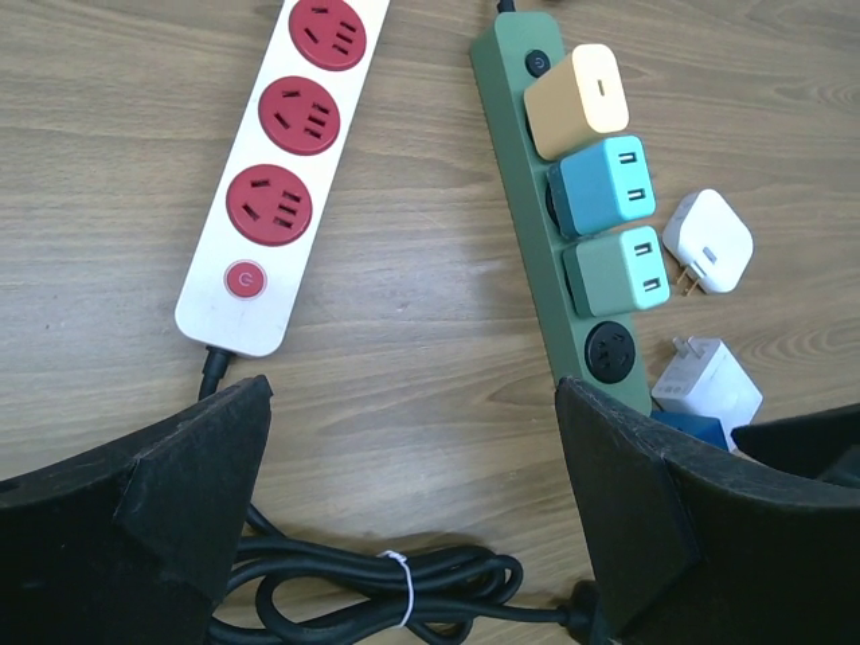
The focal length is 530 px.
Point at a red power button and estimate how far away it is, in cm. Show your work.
Pixel: (246, 278)
Opposite edges: (226, 279), (265, 279)
Size in the image = 265 - 226 = 39 px
Physical size ~ 1.6 cm
Distance from the camera = focal length * physical size / size in the image = 530 * 1.6 / 39 = 21.7 cm
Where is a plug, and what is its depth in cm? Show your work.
Pixel: (601, 188)
Opposite edges: (552, 199), (648, 173)
Size in the image = sqrt((648 - 552)**2 + (199 - 173)**2) = 99 px
Physical size ~ 4.9 cm
Distance from the camera = focal length * physical size / size in the image = 530 * 4.9 / 99 = 26.2 cm
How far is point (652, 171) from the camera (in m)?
0.366
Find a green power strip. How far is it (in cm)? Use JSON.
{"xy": [518, 32], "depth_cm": 29.1}
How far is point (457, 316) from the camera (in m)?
0.299
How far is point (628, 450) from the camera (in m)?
0.098
